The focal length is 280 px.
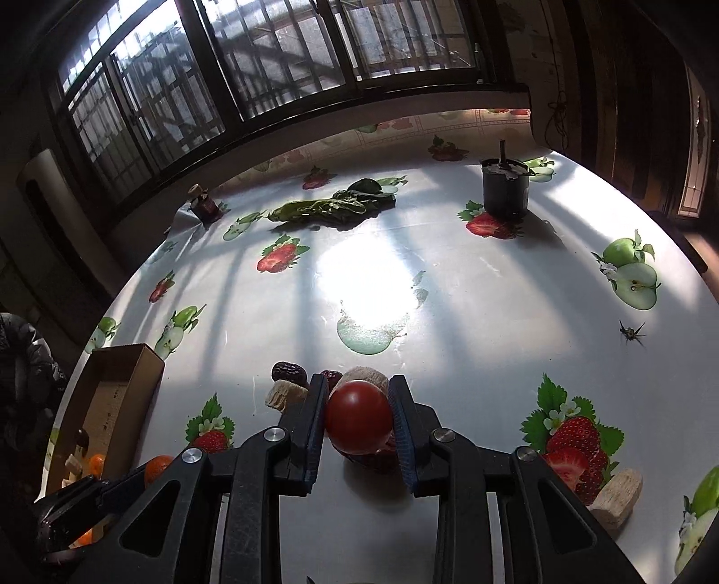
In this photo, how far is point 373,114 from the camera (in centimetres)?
93.0

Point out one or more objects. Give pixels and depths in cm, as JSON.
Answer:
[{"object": "black pot", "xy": [506, 189], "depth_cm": 25.0}, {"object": "red tomato", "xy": [358, 416], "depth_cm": 10.3}]

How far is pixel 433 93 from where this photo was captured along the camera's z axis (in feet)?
2.731

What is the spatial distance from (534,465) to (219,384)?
9.67 inches

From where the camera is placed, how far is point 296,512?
0.454ft

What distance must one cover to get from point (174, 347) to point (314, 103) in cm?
123.3

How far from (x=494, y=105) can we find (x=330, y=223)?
1.075 meters

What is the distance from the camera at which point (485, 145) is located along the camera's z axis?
1.399ft

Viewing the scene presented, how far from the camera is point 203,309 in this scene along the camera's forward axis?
12.49 inches

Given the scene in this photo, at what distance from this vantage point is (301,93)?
990 millimetres

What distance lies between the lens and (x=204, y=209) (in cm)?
55.6

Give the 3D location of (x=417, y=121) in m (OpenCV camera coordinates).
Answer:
(0.122, -0.371, 0.441)

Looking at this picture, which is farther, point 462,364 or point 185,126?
point 185,126

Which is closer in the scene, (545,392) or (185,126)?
(545,392)

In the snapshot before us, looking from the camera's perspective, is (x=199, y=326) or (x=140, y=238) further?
(x=140, y=238)

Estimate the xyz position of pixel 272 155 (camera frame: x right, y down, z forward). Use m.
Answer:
(-0.378, -0.709, 1.079)

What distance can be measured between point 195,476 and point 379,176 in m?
0.490

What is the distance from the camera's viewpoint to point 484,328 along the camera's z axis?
19.4 centimetres
